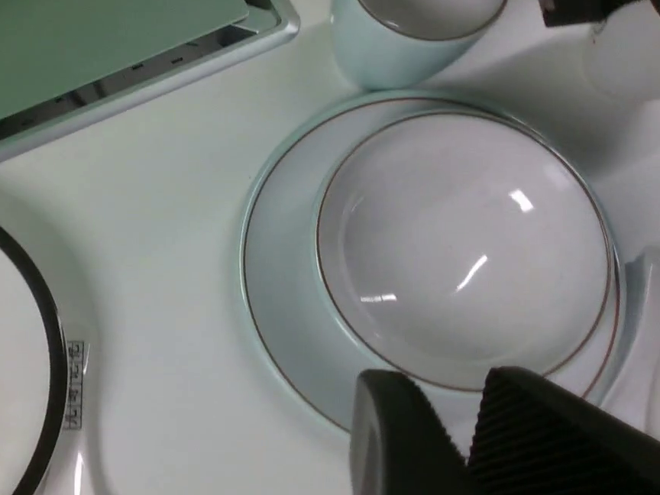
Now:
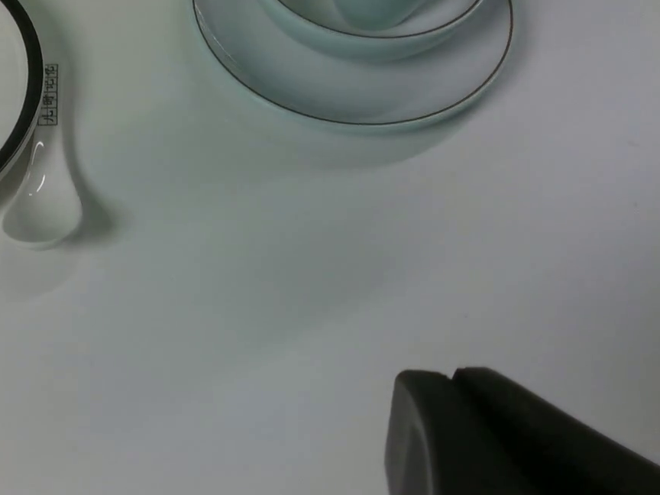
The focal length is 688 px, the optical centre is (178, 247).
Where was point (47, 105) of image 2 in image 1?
[71, 403]
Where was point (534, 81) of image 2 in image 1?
[624, 379]
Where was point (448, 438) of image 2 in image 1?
on the gripper
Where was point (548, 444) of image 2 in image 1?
on the gripper
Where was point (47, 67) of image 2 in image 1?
[71, 346]
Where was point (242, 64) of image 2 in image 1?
[295, 359]
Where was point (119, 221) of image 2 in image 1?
out of view
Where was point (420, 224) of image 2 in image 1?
out of view
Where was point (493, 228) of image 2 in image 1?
out of view
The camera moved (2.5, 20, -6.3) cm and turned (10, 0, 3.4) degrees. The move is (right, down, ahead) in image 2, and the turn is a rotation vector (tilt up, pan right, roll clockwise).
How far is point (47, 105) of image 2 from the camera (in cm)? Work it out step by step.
In image 1: (71, 403)
Lens distortion: small
Corrected for the turn = (71, 403) rotated by (-10, 0, -3.4) degrees = (78, 542)
Parallax in y = 542 - 105 = 437 px
Pixels from centre = 542 - 247 = 295 px
Depth = (focal length * move down - pixels from centre * move ahead) / parallax = (688 * 20 - 295 * (-6.3)) / 437 = (13760 - (-1858.5)) / 437 = 15618.5 / 437 = 35.7 cm
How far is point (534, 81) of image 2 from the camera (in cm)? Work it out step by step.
In image 1: (624, 379)
Lens distortion: small
Corrected for the turn = (624, 379) rotated by (-10, 0, -3.4) degrees = (656, 480)
Parallax in y = 480 - 81 = 399 px
Pixels from centre = 480 - 247 = 233 px
Depth = (focal length * move down - pixels from centre * move ahead) / parallax = (688 * 20 - 233 * (-6.3)) / 399 = (13760 - (-1467.9)) / 399 = 15227.9 / 399 = 38.2 cm
